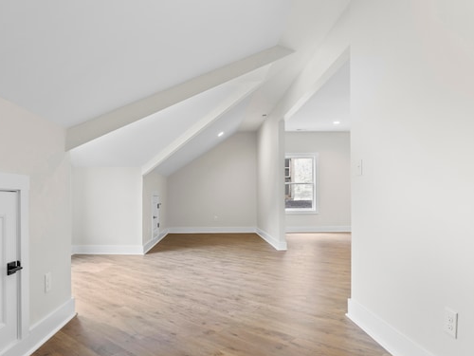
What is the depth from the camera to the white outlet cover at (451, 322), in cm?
149.2
